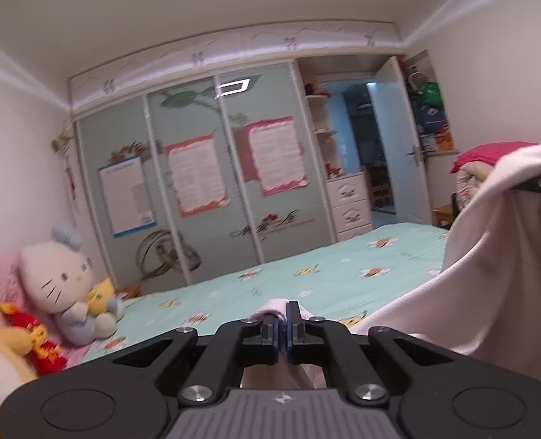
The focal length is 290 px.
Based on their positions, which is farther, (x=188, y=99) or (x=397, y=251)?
(x=188, y=99)

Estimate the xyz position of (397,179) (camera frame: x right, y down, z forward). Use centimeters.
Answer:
(151.2, -50.1, 327.4)

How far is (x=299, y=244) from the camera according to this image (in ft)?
8.501

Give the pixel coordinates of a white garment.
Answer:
[500,268]

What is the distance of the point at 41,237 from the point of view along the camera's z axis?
1.434 metres

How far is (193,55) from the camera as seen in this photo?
7.384ft

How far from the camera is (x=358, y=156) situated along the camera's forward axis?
5269 millimetres

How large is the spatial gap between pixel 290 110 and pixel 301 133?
0.751 feet

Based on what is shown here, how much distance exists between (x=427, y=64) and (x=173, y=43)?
245.8 centimetres

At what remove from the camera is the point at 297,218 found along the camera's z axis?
2567 millimetres

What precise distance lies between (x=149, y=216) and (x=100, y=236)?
51.6 cm

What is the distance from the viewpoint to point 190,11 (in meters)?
1.875

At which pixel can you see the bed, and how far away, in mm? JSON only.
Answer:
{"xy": [327, 280], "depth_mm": 1243}

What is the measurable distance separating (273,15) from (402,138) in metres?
1.810

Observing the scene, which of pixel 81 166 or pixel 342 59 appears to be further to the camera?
pixel 342 59

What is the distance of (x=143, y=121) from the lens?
7.461 feet

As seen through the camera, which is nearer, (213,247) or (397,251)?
(397,251)

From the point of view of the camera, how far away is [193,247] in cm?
246.9

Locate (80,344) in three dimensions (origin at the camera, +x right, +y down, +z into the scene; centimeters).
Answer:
(-90.6, 56.8, 107.6)
